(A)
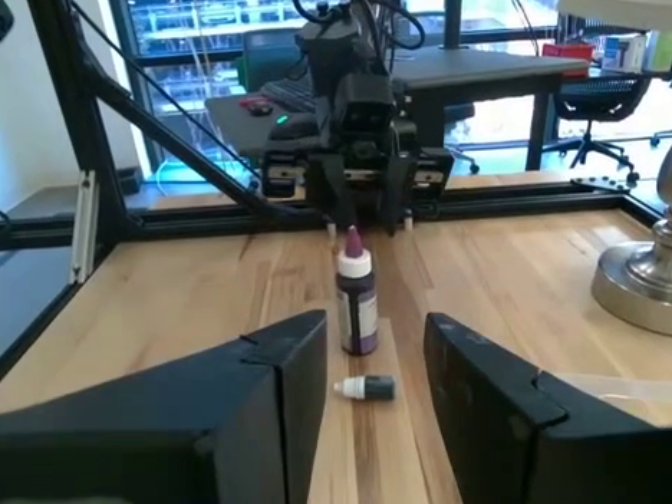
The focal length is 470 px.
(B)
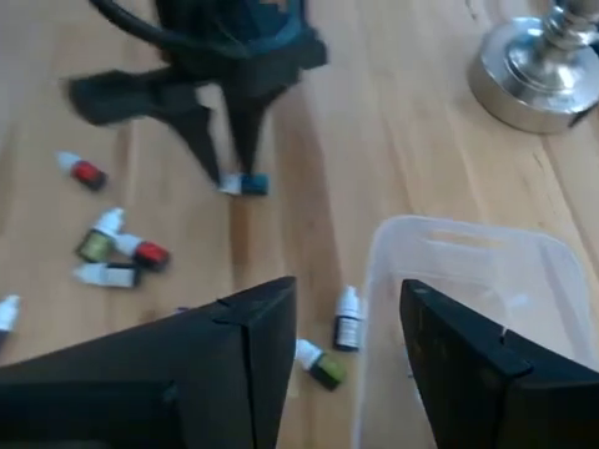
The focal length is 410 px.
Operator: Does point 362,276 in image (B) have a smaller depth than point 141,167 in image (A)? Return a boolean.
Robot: True
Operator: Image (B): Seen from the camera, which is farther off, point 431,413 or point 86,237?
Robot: Point 86,237.
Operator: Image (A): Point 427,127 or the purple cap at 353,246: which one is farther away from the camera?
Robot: Point 427,127.
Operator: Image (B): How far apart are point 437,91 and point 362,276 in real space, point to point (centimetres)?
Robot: 21.8 centimetres.
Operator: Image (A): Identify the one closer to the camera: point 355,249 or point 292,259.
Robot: Point 355,249.
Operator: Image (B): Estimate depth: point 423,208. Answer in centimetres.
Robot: 35.5 centimetres.
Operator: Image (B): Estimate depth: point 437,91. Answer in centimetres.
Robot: 41.3 centimetres.
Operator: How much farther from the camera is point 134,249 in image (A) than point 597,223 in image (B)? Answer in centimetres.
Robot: 28.6 centimetres.
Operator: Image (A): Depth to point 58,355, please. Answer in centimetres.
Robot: 44.2 centimetres.
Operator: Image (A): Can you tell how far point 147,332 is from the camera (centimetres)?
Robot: 46.6 centimetres.
